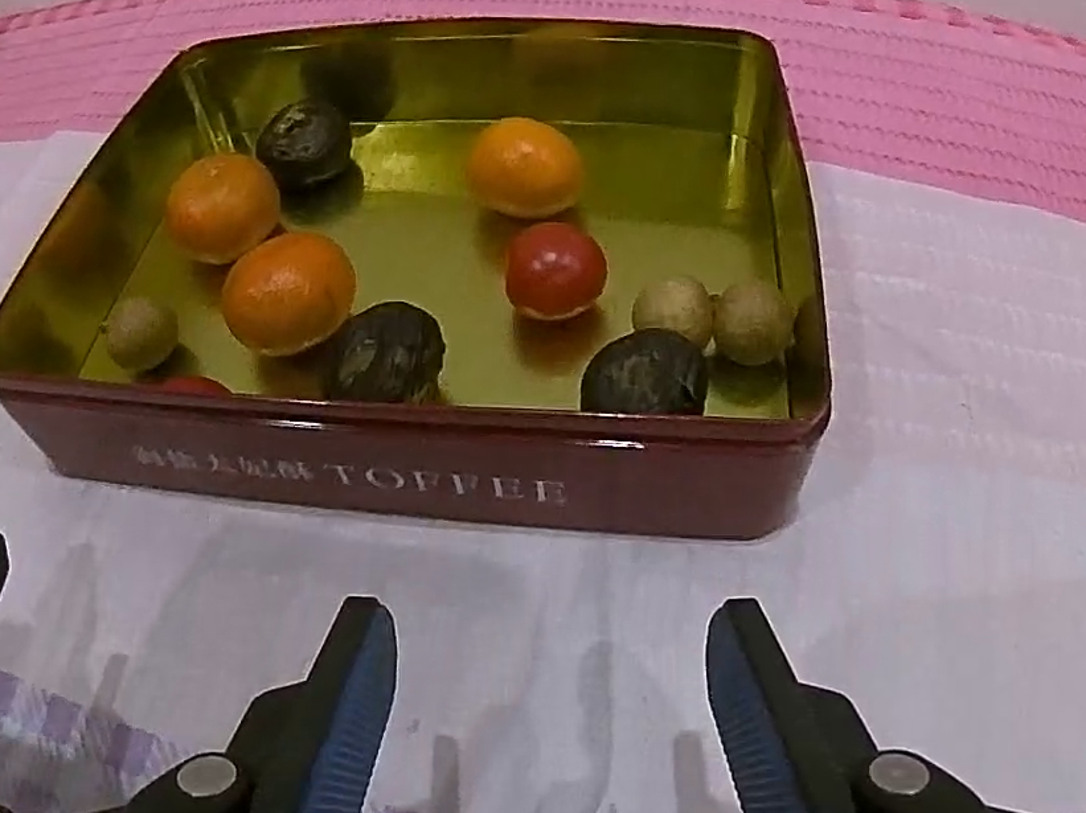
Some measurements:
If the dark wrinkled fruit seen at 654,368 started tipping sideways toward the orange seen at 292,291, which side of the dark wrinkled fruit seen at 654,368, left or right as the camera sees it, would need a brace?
left
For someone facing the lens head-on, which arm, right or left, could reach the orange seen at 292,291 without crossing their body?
right
